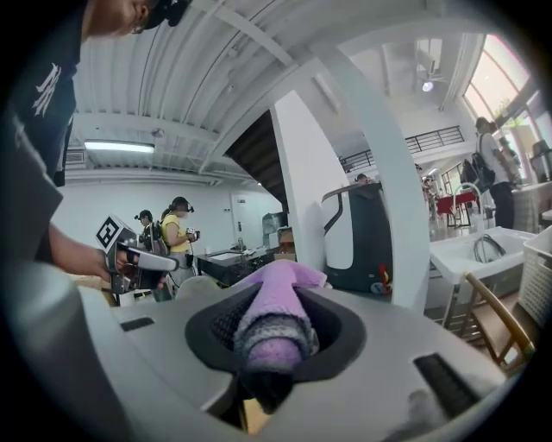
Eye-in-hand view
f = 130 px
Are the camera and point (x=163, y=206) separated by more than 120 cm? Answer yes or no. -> yes
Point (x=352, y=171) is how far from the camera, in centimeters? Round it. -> 514
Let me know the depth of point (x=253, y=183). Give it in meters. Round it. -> 4.31
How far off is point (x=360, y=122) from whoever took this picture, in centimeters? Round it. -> 63
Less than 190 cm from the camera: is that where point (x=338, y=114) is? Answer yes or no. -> no
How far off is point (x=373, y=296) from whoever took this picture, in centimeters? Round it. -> 88
